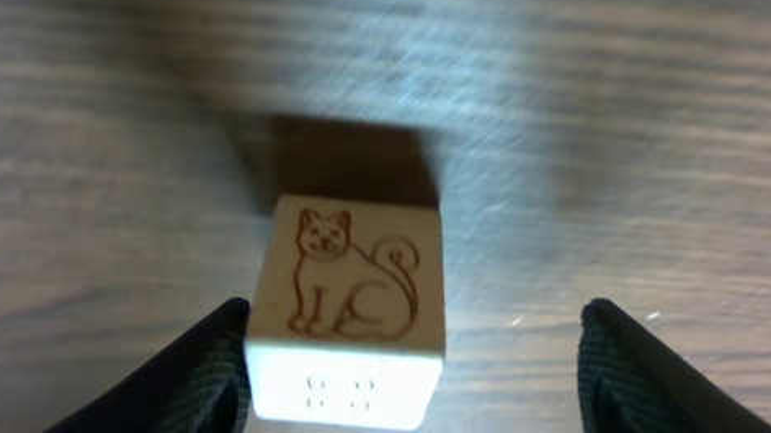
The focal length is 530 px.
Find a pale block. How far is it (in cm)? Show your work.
Position in the image: (345, 340)
Endpoints: (254, 304), (442, 321)
Span in pixels = √((442 - 254)² + (321 - 304)²) = 189 px
Real span ≈ 3.0 cm
Distance = focal length · real span / span in pixels = 530 · 3.0 / 189 = 8.4 cm
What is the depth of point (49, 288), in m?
0.125
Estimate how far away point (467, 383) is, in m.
0.155
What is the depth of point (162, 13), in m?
0.075
